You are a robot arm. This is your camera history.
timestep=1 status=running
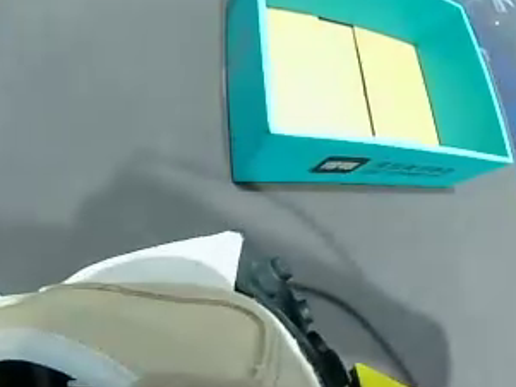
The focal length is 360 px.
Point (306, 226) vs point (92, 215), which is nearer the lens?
Point (92, 215)
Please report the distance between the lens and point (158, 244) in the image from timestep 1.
15.5 in
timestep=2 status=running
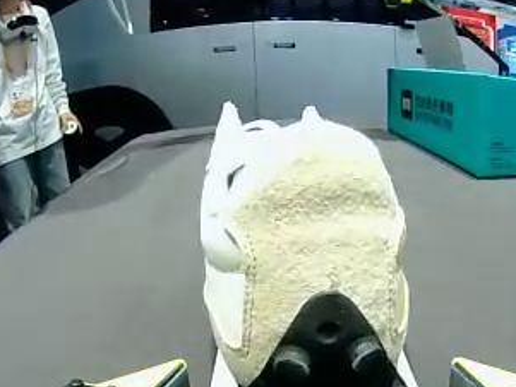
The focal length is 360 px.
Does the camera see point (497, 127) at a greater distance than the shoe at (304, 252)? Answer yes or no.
Yes
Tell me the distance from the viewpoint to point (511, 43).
156.1 in
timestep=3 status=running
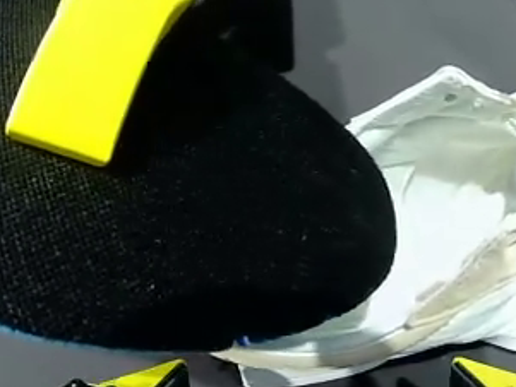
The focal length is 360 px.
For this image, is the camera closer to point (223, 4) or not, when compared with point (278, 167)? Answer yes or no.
No
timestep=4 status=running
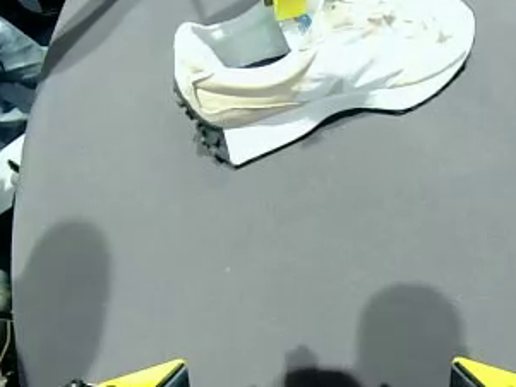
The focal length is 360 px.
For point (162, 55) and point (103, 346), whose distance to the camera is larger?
Point (162, 55)
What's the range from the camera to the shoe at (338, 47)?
9.8 in
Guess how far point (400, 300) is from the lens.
9.2 in
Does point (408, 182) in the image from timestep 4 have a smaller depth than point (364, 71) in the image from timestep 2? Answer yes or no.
Yes
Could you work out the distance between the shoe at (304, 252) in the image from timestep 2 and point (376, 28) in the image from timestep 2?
110.8 in
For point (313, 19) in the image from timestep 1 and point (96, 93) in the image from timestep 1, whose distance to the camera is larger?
Point (313, 19) in the image from timestep 1
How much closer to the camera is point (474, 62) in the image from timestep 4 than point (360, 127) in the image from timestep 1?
7.8 in
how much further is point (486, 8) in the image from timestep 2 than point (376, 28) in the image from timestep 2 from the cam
55.8 in
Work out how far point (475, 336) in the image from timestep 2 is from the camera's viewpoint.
6.4 in
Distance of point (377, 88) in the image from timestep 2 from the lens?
101.0 in
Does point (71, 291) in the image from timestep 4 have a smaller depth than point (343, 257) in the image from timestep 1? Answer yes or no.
Yes
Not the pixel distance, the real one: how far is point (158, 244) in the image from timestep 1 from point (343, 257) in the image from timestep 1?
9.2 in
